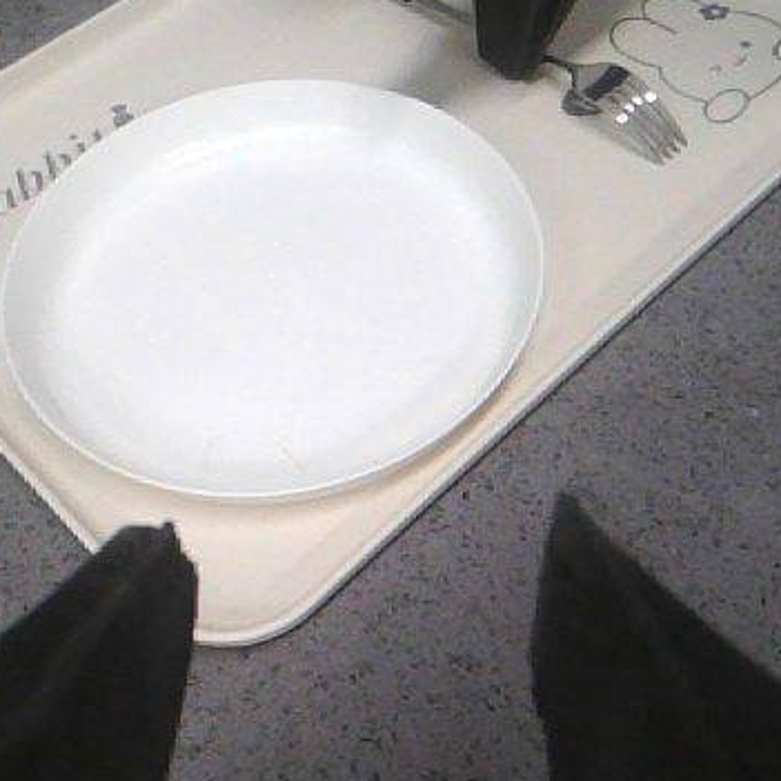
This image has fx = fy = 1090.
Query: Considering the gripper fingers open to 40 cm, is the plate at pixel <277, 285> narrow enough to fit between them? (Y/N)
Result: Y
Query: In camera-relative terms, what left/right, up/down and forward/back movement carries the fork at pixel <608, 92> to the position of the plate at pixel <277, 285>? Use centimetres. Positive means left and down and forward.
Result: [12.7, 7.9, -4.6]
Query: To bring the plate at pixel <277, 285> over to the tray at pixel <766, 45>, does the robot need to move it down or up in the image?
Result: up
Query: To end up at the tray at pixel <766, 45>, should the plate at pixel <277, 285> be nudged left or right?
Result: right
